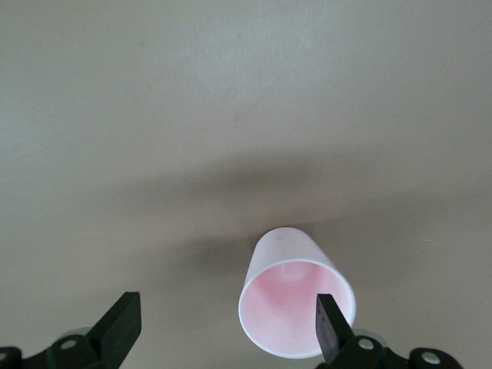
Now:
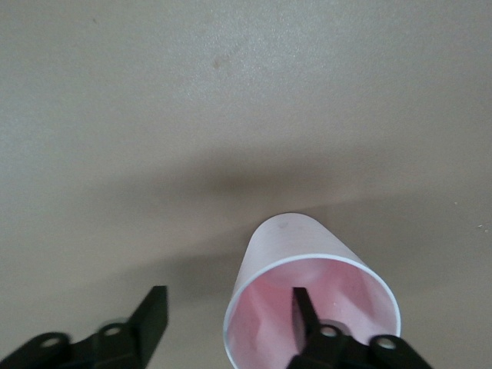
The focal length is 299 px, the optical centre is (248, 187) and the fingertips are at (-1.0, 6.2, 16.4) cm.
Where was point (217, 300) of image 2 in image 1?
[225, 282]
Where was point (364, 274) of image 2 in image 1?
[335, 275]
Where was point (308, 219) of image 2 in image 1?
[299, 233]
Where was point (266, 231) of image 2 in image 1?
[268, 241]
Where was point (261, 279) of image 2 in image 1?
[263, 275]
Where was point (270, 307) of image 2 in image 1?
[269, 295]
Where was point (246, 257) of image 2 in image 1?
[252, 260]
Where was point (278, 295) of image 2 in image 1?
[275, 287]
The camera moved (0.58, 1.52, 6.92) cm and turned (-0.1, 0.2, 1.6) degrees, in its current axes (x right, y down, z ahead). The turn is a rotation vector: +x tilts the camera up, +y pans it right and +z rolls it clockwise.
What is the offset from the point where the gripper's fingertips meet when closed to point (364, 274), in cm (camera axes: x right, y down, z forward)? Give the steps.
Match in image 1: (335, 275)
Lens distortion: small
With the camera's turn undone = (335, 275) rotated by (0.1, -0.2, -1.6) degrees = (336, 272)
Shift in x = 336 - 364 = -28 px
Pixels from centre = 336 - 248 = 88 px
Depth = (focal length × move right - pixels from centre × move ahead) / shift = (299 × 0.58 - 88 × 6.92) / (-28) = (173.42 - 608.96) / (-28) = -435.54 / (-28) = 15.6 cm
Right of the camera = (x - centre x) × depth / focal length = (364 - 248) × 15.6 / 299 = 6.1 cm
Down from the camera = (y - centre y) × depth / focal length = (274 - 187) × 15.6 / 299 = 4.5 cm
From the fingertips = (right, down, depth) - fingertips = (6.1, 4.5, 15.6) - (-1.0, 6.2, 16.4) = (7.1, -1.7, -0.8) cm
Is that point where the fingertips would close? no
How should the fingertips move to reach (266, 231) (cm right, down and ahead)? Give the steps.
Match in image 1: (268, 241)
Lens distortion: small
With the camera's turn undone = (268, 241) rotated by (0.1, -0.2, -1.6) degrees = (268, 240)
Shift in y = 240 - 231 = 9 px, too small to triangulate
Depth by eye ≈ 17.8 cm
Right of the camera = (x - centre x) × depth / focal length = (266 - 248) × 17.8 / 299 = 1.1 cm
Down from the camera = (y - centre y) × depth / focal length = (231 - 187) × 17.8 / 299 = 2.6 cm
From the fingertips = (right, down, depth) - fingertips = (1.1, 2.6, 17.8) - (-1.0, 6.2, 16.4) = (2.1, -3.6, 1.4) cm
Is that point where the fingertips would close? no
